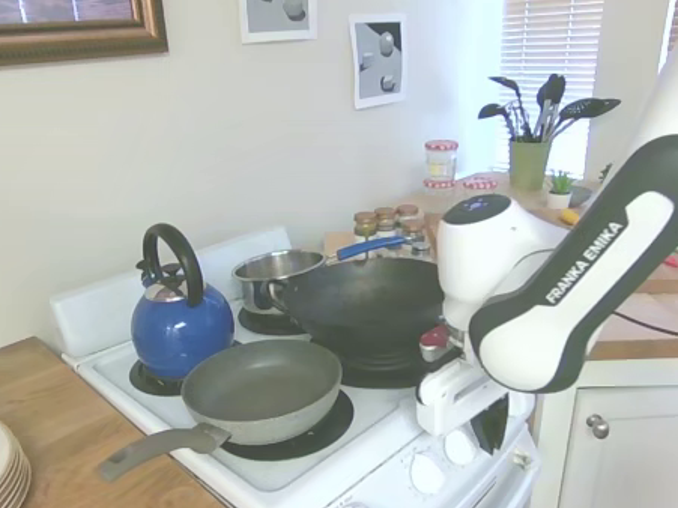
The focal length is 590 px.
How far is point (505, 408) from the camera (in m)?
0.729
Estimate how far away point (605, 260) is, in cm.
42.7
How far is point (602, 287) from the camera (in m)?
0.436
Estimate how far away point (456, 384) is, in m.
0.648
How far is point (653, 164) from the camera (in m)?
0.387
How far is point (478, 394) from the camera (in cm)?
67.7
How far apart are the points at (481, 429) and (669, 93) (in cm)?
46.0
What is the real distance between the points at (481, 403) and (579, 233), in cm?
31.0
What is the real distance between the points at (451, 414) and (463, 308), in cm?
12.8
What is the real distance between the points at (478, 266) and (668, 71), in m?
0.232
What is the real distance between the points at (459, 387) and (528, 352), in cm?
17.9
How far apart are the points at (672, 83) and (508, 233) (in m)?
0.197
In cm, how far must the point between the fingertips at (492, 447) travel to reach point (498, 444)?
1.7
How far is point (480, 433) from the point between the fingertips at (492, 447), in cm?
3.6
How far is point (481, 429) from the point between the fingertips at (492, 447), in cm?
5.0
